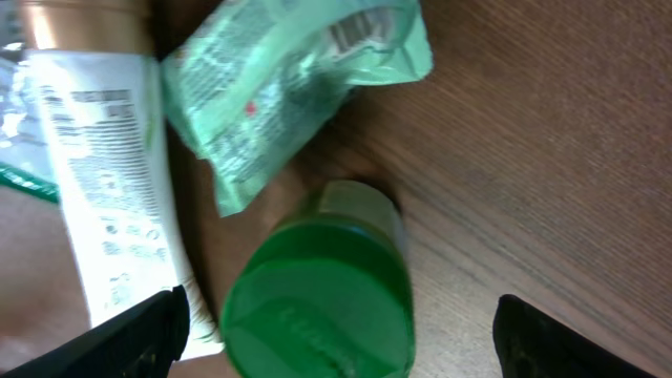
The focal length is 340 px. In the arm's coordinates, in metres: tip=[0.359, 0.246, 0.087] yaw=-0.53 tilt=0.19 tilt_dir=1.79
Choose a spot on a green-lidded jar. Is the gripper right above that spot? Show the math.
Green-lidded jar: at (316, 321)
Spot straight below the gripper: (335, 296)
Offset right in the image ≈ -0.006 m
Offset up in the image ≈ -0.009 m
Image right, in the arm's axes = (cos(yaw), sin(yaw)) = (cos(-0.53), sin(-0.53)) = (0.863, -0.506)
Image up, in the arm's axes = (-sin(yaw), cos(yaw)) = (0.506, 0.863)
Move = offset right × image right + offset up × image up = -0.006 × (0.863, -0.506) + (-0.009) × (0.506, 0.863) = (-0.010, -0.005) m
Target = tip + move = (0.359, 0.246) + (-0.010, -0.005) = (0.349, 0.241) m
Distance to move = √((-0.010)² + (-0.005)²) = 0.011 m
Lined up (within 0.02 m)? 0.011 < 0.02, so yes
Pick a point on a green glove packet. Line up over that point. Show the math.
Green glove packet: at (263, 74)
Spot straight below the gripper: (335, 296)
Offset right in the image ≈ -0.034 m
Offset up in the image ≈ 0.065 m
Image right, in the arm's axes = (cos(yaw), sin(yaw)) = (cos(-0.53), sin(-0.53)) = (0.863, -0.506)
Image up, in the arm's axes = (-sin(yaw), cos(yaw)) = (0.506, 0.863)
Move = offset right × image right + offset up × image up = -0.034 × (0.863, -0.506) + 0.065 × (0.506, 0.863) = (0.004, 0.073) m
Target = tip + move = (0.359, 0.246) + (0.004, 0.073) = (0.363, 0.319) m
Distance to move = √(0.004² + 0.073²) = 0.073 m
Lined up before the move (within 0.02 m)? 0.073 ≥ 0.02, so no
